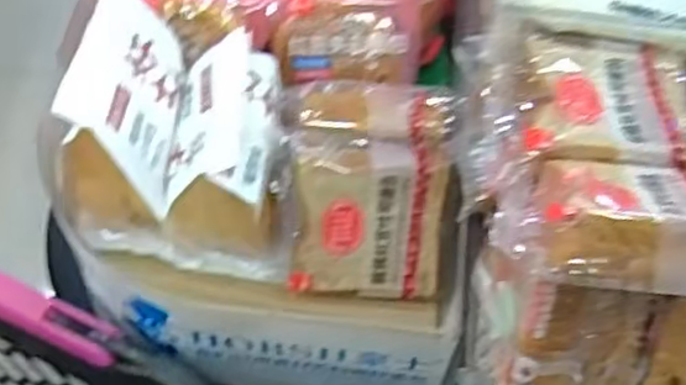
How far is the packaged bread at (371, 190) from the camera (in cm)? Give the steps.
Opposite edges: (371, 84), (371, 298)
Real span ≈ 15.0 cm
Span in the image = 298 − 84 = 214 px
Focal length ≈ 830 px
Distance from the camera = focal length × real span / span in the image = 830 × 15.0 / 214 = 58.2 cm
